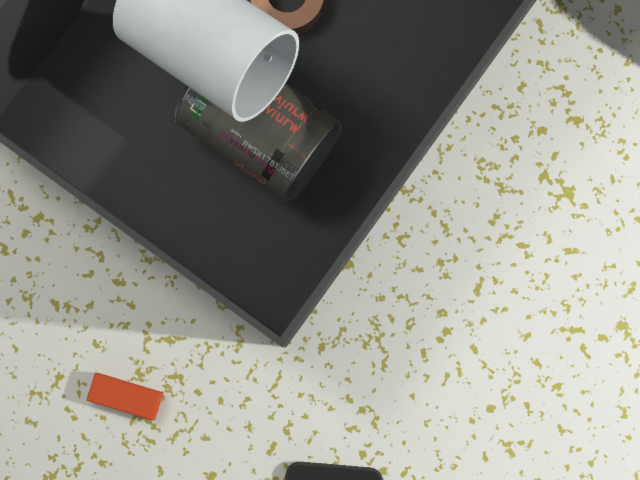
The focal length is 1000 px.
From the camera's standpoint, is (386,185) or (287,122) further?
(386,185)

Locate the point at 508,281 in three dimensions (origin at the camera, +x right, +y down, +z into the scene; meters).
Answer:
(0.150, 0.033, 0.794)

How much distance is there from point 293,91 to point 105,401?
0.912 feet

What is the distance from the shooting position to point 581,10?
32.19 inches

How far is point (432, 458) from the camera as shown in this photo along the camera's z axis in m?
0.778

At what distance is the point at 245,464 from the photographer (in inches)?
30.58

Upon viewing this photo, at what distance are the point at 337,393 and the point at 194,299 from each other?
135mm

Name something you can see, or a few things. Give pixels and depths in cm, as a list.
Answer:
- block (125,396): 76.9 cm

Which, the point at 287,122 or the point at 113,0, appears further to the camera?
the point at 113,0

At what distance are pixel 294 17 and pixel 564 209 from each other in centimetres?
26.5

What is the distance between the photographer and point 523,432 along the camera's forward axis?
78.1 centimetres

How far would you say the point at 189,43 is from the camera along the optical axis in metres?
0.664

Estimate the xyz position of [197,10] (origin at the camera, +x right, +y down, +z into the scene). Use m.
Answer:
(-0.082, -0.153, 0.664)

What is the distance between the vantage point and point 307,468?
76.9 centimetres

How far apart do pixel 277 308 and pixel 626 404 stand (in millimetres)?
285

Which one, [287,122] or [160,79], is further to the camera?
[160,79]

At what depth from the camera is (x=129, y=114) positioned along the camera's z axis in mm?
802

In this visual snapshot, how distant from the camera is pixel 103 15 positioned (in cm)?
81.1
